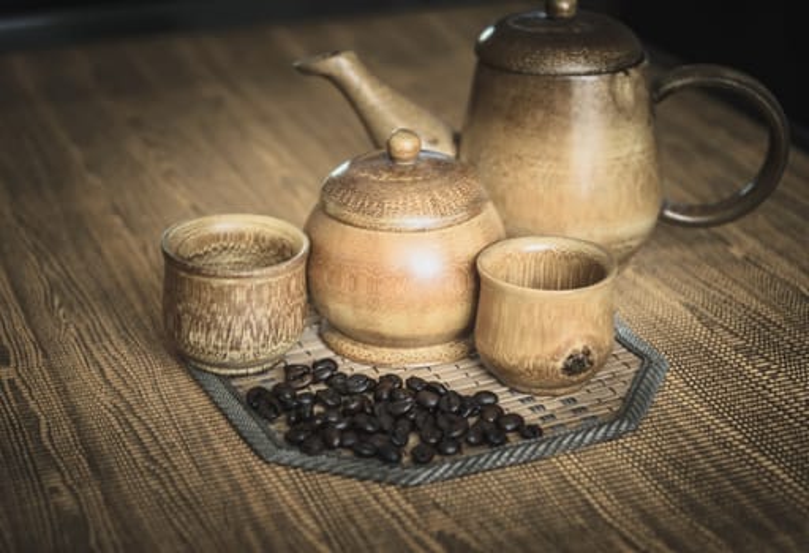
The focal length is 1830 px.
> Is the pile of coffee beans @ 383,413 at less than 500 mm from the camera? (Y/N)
N
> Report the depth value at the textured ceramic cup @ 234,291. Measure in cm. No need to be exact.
75 cm
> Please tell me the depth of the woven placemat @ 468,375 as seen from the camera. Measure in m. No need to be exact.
0.78 m
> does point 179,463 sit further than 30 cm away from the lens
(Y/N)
Y
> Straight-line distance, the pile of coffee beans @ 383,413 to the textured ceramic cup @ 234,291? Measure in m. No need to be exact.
0.08 m
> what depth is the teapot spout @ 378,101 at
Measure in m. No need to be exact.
0.86 m
